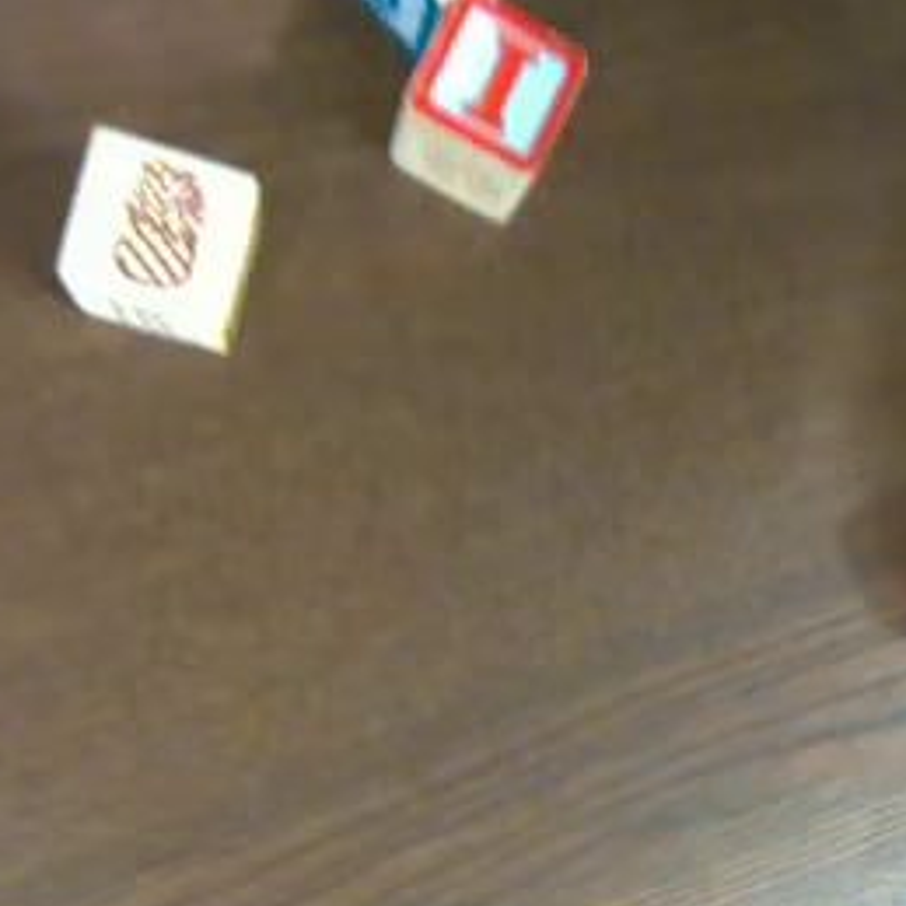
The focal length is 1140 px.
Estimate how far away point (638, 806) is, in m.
0.274
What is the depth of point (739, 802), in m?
0.281
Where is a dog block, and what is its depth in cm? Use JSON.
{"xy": [494, 85], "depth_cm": 23.2}
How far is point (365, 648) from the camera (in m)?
0.257
